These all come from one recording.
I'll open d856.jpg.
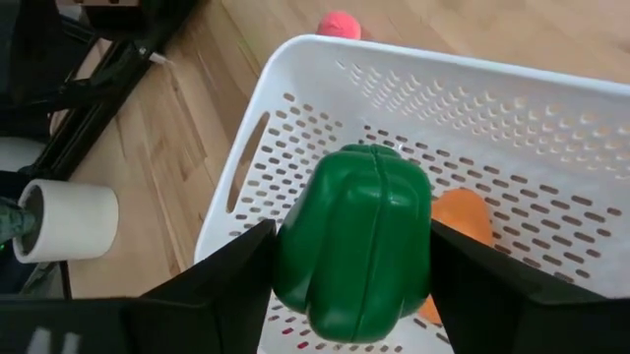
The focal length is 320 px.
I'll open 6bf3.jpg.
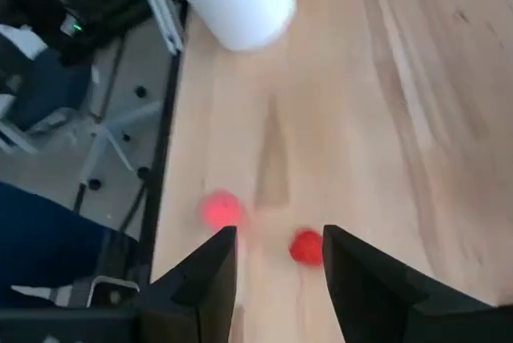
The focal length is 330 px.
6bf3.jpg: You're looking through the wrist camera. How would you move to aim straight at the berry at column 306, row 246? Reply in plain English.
Needs 22 mm to the right and 55 mm down to point at the berry at column 306, row 246.
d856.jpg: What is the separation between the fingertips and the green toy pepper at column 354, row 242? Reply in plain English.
Around 28 mm to the green toy pepper at column 354, row 242.
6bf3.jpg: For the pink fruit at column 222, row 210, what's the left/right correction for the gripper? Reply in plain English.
Just about 35 mm to the left.
